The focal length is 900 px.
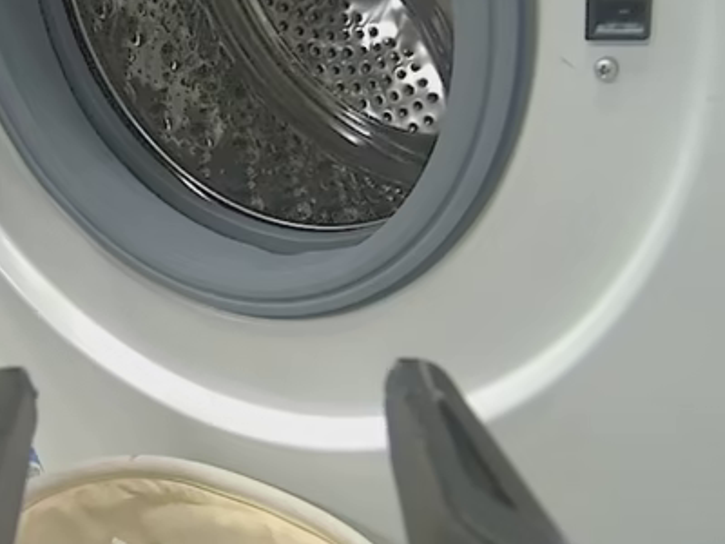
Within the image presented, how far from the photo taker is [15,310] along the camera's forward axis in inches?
23.29

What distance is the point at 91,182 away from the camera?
0.52 metres

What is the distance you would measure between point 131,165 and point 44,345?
0.15 metres

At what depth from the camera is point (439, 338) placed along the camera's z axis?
45.5 centimetres

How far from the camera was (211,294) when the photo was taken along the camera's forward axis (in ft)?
1.69

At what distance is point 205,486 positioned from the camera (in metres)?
0.55

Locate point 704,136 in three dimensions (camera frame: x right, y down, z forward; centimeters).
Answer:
(11.5, -4.7, 33.0)

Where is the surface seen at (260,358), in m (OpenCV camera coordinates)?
(-0.062, 0.051, 0.527)

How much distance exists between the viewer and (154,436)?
0.58 meters

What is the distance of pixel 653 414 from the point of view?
0.40 m

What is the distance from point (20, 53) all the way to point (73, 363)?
0.689ft

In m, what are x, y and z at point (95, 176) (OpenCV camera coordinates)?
(-0.163, -0.058, 0.525)

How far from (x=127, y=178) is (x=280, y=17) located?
0.845 feet

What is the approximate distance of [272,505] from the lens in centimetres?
52.4

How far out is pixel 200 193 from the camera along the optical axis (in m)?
0.56
